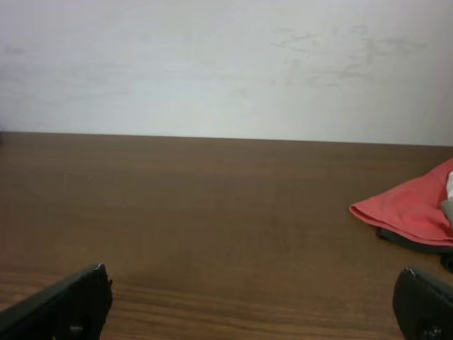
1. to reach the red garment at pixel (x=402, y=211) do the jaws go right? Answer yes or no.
Yes
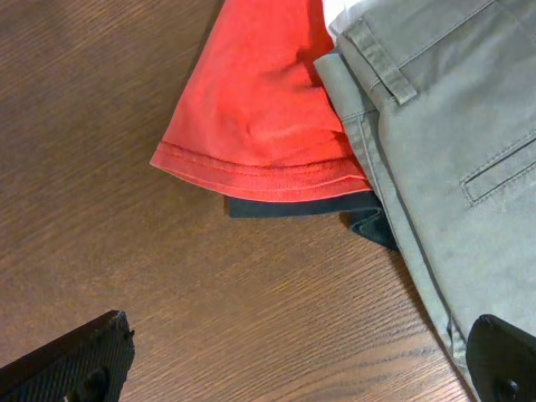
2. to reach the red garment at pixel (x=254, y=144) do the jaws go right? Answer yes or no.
No
